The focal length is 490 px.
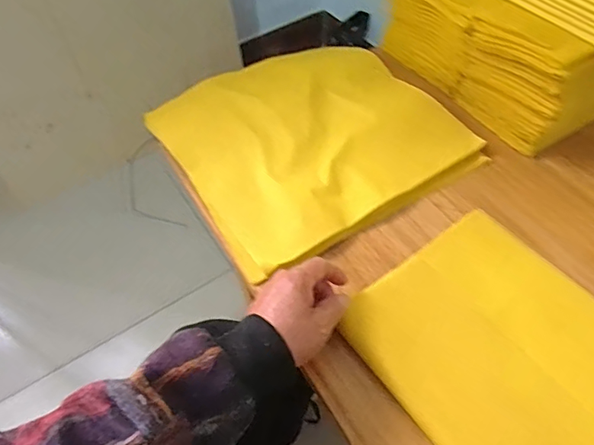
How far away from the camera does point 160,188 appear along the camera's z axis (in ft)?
3.709

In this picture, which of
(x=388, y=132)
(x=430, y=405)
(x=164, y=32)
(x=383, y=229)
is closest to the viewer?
(x=430, y=405)

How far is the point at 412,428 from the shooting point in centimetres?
40.3

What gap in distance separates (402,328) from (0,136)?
914mm

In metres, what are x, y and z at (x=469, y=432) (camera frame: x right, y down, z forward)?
(0.139, 0.169, 0.397)

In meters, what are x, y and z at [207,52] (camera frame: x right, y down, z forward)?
(-0.219, -0.417, 1.209)

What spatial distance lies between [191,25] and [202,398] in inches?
39.94

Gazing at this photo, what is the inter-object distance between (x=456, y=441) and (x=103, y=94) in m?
1.036

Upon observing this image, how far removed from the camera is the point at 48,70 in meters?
1.003

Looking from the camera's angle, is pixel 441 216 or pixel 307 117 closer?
pixel 441 216

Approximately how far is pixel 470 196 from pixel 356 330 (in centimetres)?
20.5

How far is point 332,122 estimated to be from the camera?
58.6 cm

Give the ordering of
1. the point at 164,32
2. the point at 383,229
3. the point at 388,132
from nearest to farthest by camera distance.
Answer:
1. the point at 383,229
2. the point at 388,132
3. the point at 164,32

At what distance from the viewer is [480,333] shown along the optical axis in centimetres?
43.6

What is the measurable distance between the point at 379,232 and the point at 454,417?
0.623 ft

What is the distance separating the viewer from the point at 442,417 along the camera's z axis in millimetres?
404

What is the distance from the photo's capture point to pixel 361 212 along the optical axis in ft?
1.698

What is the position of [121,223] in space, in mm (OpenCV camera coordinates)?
(-416, 3, 1169)

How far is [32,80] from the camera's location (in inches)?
38.73

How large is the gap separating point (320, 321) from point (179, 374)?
117 millimetres

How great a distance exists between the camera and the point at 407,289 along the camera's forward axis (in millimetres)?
453

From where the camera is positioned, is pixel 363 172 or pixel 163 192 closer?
pixel 363 172

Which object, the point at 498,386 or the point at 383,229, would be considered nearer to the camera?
the point at 498,386
